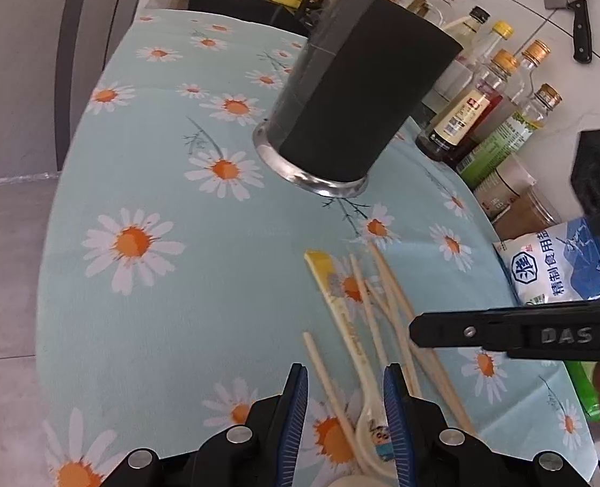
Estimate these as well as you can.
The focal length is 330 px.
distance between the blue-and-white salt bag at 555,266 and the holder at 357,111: 29.2 centimetres
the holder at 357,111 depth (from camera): 23.0 centimetres
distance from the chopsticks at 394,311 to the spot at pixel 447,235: 15.1 centimetres
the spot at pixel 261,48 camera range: 47.6 centimetres
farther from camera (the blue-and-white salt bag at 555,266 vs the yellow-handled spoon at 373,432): The blue-and-white salt bag
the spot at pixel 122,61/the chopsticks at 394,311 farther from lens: The spot at pixel 122,61
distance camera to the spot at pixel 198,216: 21.2 centimetres
